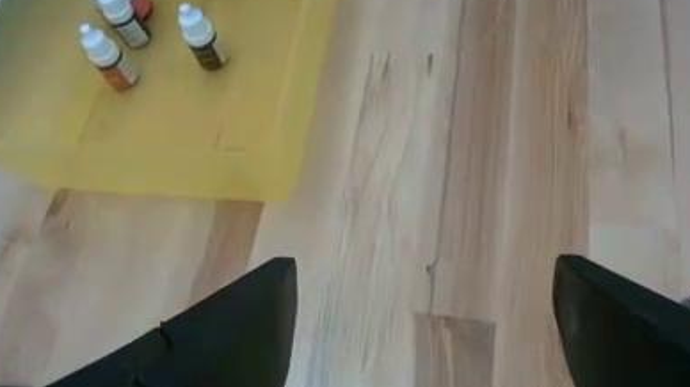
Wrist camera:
- estimated depth of pixel (639, 370) (inches): 3.0
- lens-to-pixel (518, 354) distance (inches): 10.5
- greater camera distance (pixel (361, 260), pixel (502, 38)): pixel (502, 38)
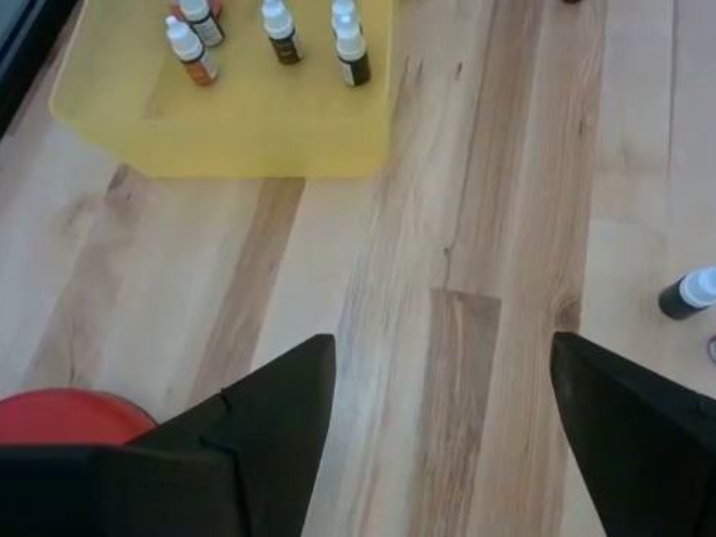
- estimated depth of pixel (458, 76) (inches): 12.6
- lens-to-pixel (155, 331) distance (inches): 11.5
- greater camera distance (pixel (17, 363), pixel (5, 112)): pixel (5, 112)
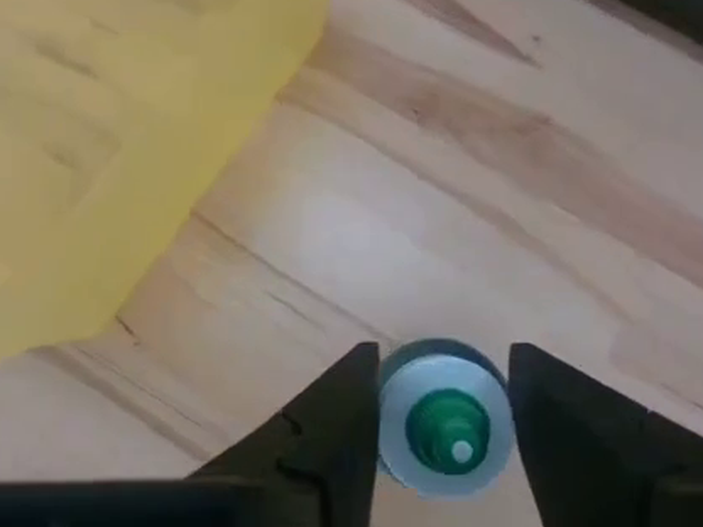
- estimated depth of pixel (443, 213) (inches): 8.3
- lens-to-pixel (578, 240) distance (inches): 8.1
